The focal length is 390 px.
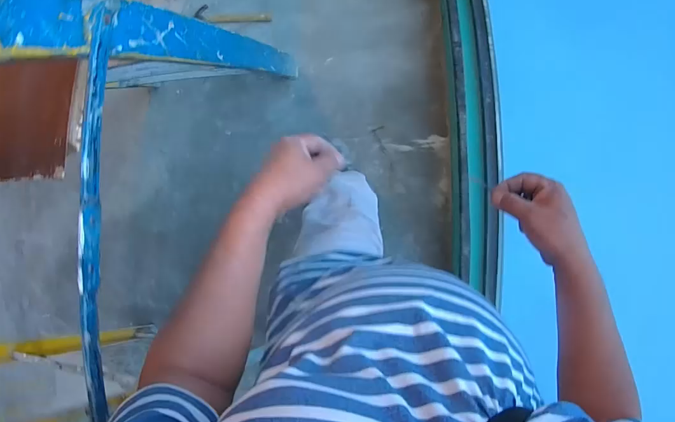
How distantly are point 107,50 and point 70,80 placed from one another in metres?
0.155

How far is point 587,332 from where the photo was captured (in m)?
0.340

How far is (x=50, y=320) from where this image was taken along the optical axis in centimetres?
136.0

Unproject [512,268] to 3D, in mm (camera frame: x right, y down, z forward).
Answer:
(543, 170, 1116)

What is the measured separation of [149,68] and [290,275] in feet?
1.991

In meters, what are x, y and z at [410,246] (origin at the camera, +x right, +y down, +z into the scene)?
(0.239, 0.115, 1.265)

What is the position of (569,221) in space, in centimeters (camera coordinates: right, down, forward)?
(24.9, 0.6, 36.6)

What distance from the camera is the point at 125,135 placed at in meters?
1.356

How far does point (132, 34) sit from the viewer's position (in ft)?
1.293

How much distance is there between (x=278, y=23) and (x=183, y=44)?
2.868 feet

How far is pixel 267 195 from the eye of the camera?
16.35 inches

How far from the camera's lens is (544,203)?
38.3cm

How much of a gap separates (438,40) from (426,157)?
44.0cm

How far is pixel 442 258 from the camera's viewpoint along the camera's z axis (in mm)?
1278

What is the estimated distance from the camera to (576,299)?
354 millimetres

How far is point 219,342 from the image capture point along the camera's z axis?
13.87 inches
